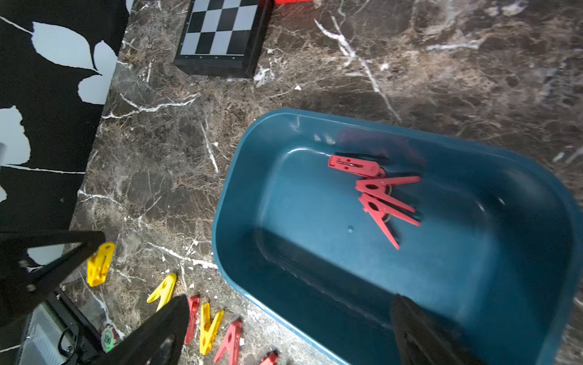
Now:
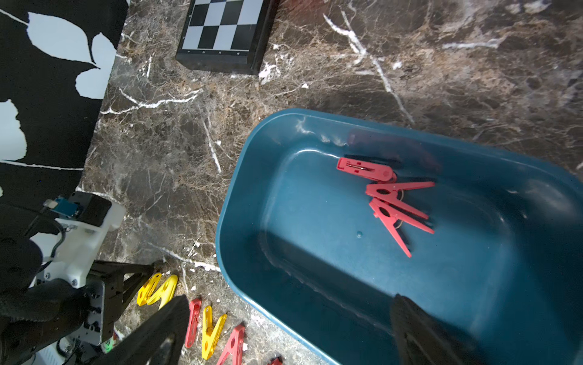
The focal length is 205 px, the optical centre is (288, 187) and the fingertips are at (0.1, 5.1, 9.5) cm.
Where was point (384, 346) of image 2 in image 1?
[375, 336]
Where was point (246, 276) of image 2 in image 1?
[242, 273]
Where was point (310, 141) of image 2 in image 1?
[302, 140]
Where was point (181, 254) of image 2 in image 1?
[179, 252]
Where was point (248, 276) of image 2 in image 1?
[244, 272]
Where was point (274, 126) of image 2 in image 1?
[267, 125]
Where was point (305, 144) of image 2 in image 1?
[298, 142]
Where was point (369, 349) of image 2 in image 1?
[359, 338]
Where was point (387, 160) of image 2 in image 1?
[376, 156]
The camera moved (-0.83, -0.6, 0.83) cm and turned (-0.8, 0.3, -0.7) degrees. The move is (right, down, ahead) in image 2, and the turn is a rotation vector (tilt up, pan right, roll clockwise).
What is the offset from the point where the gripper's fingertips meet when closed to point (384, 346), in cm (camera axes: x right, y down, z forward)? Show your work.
In image 1: (375, 336)
Lens distortion: small
With the camera's turn undone = (375, 336) rotated by (0.8, -0.3, 0.7) degrees = (371, 332)
Shift in y = 332 - 346 = -14 px
Pixels from centre = 332 - 187 = 145 px
Depth = (focal length * move down - pixels from centre * move ahead) / shift = (205 * (-0.6) - 145 * 0.83) / (-14) = (-123 - 120.35) / (-14) = -243.35 / (-14) = 17.4 cm
Right of the camera ≈ 8.2 cm
Down from the camera ≈ 12.6 cm
From the fingertips = (right, down, depth) - fingertips = (8.2, 12.6, 17.4) - (0.1, 5.1, 9.5) = (8.1, 7.5, 7.9) cm
Between the fingers? no
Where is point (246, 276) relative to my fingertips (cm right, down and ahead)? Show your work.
In image 1: (242, 273)
Lens distortion: small
With the camera's turn undone = (242, 273) rotated by (0.8, -0.3, 0.7) degrees = (240, 269)
Shift in y = 269 - 276 = -7 px, too small to triangulate
Depth ≈ 20.0 cm
Right of the camera ≈ -4.1 cm
Down from the camera ≈ 8.1 cm
From the fingertips = (right, down, depth) - fingertips = (-4.1, 8.1, 20.0) - (0.1, 5.1, 9.5) = (-4.2, 3.0, 10.5) cm
Between the fingers? no
